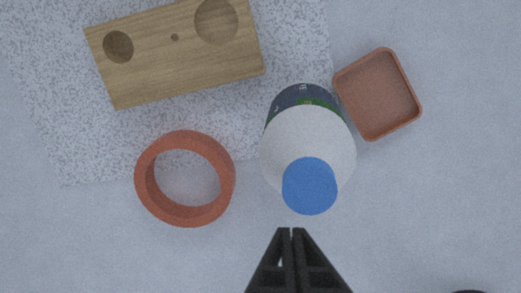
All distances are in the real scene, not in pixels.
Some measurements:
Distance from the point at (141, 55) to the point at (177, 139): 8.1 centimetres
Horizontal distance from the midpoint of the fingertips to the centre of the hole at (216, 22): 9.6 centimetres
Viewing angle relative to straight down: 21°
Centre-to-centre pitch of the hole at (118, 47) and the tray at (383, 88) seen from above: 23.2 centimetres
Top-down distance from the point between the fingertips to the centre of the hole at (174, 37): 11.7 centimetres
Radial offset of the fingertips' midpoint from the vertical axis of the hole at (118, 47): 16.1 centimetres
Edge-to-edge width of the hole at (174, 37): 0.7 centimetres
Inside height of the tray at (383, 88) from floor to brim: 0.9 centimetres
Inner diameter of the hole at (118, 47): 2.8 centimetres
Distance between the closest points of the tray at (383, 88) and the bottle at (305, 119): 0.4 centimetres
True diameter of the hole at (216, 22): 3.8 centimetres
